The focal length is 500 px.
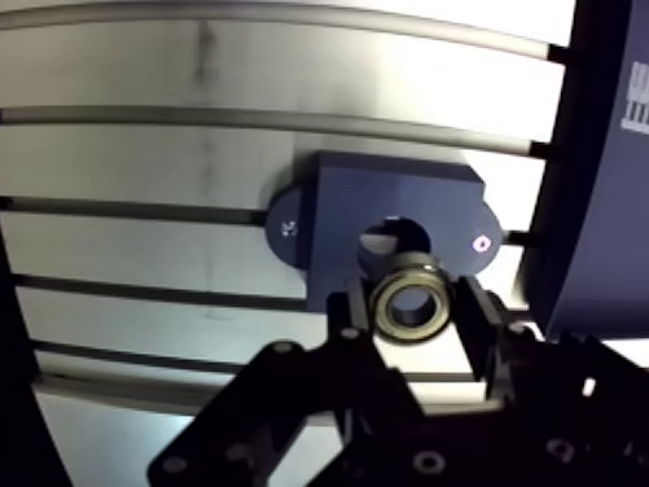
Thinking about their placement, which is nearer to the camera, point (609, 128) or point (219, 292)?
point (609, 128)

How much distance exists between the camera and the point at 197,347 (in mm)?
281

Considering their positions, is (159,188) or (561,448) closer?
(561,448)

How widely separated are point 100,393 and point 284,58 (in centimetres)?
23.5

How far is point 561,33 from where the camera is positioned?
201 millimetres

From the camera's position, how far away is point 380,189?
21.2 centimetres

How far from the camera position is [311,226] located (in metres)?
0.23

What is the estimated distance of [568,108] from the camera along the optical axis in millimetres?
220

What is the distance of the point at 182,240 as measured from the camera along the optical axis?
0.25 m

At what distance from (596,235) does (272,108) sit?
0.607 feet

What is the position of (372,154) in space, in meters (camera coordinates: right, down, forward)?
(0.022, -0.041, 0.228)

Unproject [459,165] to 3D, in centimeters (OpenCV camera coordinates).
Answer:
(6.4, -3.7, 22.8)

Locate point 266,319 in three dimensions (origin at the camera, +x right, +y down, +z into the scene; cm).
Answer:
(-3.2, 4.2, 27.2)

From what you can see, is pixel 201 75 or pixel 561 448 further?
pixel 201 75

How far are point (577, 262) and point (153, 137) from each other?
23.3 centimetres

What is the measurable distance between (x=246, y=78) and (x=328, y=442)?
226 mm

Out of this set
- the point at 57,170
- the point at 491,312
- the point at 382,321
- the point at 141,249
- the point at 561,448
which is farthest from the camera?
the point at 141,249

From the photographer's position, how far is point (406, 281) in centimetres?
16.9

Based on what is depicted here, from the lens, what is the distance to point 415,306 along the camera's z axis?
0.587ft

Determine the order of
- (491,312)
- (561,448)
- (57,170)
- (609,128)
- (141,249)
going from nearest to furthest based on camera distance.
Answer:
(561,448) → (491,312) → (609,128) → (57,170) → (141,249)

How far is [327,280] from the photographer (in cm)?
23.1

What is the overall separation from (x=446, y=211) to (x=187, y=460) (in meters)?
0.16

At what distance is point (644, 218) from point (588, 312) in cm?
6.6
